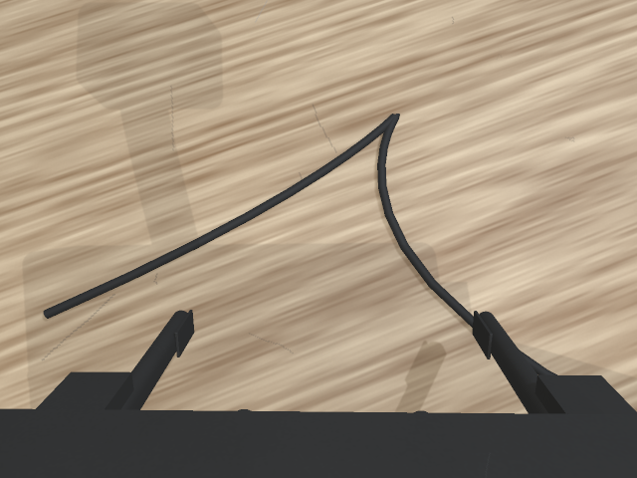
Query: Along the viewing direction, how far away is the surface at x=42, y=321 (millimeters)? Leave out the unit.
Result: 199
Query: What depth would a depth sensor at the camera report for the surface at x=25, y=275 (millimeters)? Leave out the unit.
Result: 203
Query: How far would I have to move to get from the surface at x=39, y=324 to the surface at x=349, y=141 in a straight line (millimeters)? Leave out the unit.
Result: 152
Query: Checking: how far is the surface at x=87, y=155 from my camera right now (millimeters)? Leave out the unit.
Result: 217
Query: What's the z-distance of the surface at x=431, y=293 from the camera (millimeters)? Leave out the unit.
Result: 202
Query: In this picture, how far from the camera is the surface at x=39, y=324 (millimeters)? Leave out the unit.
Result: 198
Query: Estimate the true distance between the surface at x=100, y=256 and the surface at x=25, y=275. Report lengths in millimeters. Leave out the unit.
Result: 31
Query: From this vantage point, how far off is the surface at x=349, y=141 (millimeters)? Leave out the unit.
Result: 219
